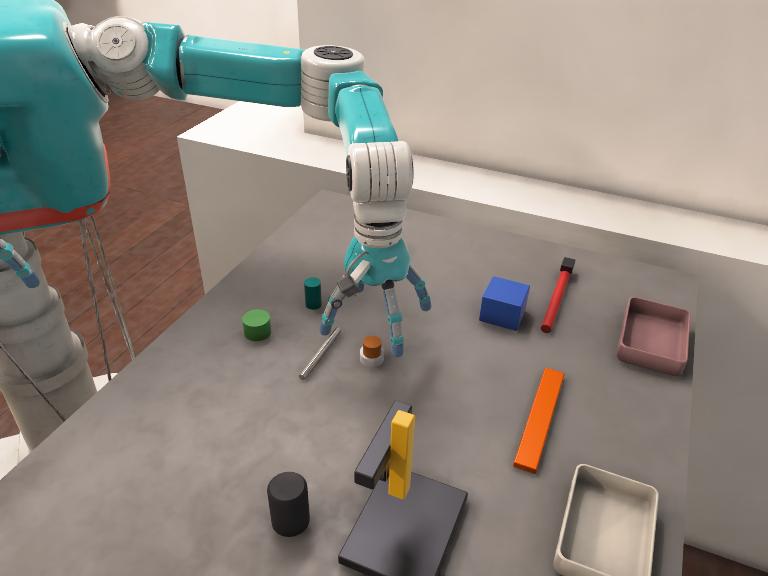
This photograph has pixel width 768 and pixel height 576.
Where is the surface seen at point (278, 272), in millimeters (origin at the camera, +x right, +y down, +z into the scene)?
(-178, -26, 1082)

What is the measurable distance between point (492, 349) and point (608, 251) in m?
0.40

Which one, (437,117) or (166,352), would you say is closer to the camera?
(166,352)

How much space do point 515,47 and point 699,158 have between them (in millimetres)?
400

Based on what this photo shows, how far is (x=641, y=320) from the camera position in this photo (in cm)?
99.5

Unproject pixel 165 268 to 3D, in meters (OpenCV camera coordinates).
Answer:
(-0.820, -0.073, 2.404)

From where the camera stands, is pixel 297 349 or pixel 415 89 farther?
pixel 415 89

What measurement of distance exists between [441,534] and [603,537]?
0.18 m

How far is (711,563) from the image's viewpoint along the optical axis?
1493 mm

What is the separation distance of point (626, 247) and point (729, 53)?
1.189 ft

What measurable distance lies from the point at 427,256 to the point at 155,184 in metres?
2.17

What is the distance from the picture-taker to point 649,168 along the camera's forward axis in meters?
1.24

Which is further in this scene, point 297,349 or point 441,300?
point 441,300

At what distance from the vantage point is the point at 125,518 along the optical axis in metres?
0.70

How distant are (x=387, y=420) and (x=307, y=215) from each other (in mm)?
675

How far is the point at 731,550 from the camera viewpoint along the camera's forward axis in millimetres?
1485

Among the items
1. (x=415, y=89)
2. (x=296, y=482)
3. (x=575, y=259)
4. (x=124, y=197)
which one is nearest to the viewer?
(x=296, y=482)

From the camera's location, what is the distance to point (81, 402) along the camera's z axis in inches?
50.75

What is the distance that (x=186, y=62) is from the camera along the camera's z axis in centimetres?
93.7

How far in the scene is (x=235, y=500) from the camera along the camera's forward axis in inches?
28.43

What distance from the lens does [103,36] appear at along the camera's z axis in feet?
3.03

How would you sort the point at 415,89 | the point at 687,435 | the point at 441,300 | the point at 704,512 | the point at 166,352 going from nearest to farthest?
the point at 687,435, the point at 166,352, the point at 441,300, the point at 415,89, the point at 704,512

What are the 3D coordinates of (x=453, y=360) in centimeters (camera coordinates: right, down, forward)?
(9.9, 10.4, 91.6)
